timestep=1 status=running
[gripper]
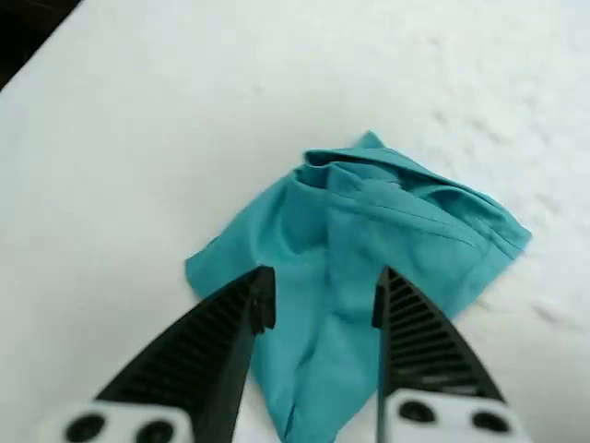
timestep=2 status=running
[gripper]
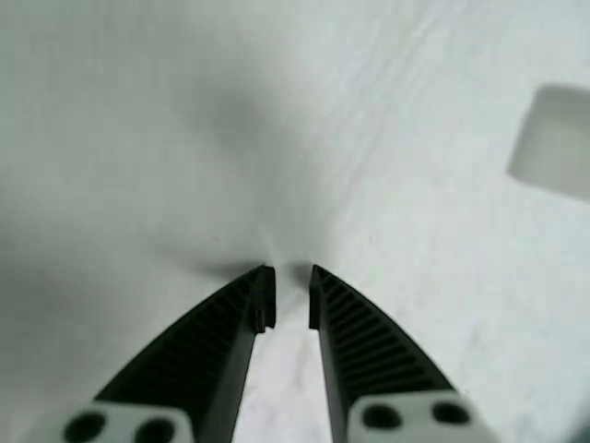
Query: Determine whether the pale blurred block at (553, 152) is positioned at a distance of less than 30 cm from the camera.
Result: Yes.
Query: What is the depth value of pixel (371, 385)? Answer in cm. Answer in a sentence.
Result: I'd say 8.7 cm.
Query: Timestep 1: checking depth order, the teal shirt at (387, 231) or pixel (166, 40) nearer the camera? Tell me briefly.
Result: Should be the teal shirt at (387, 231).
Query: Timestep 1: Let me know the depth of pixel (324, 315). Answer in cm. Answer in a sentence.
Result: Its depth is about 25.6 cm.
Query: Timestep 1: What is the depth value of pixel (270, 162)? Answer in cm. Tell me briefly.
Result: 28.1 cm.
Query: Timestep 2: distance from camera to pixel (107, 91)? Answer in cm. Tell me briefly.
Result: Approximately 13.3 cm.
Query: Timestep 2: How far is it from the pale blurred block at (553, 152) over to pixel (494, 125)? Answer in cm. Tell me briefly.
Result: Somewhere around 2.6 cm.
